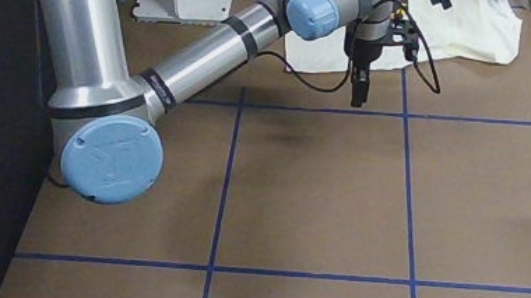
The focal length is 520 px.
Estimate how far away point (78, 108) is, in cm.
60.4
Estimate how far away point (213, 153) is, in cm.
117.4
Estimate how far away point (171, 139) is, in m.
1.194
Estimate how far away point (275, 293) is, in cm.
99.5
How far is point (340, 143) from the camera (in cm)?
118.9
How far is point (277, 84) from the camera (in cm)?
128.7
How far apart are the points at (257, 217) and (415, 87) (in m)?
0.512
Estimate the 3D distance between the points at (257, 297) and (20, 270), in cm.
47.6
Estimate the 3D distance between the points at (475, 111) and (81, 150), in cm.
93.2
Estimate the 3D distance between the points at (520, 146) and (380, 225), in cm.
39.1
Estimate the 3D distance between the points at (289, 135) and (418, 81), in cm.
35.5
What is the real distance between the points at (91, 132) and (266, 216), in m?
0.546
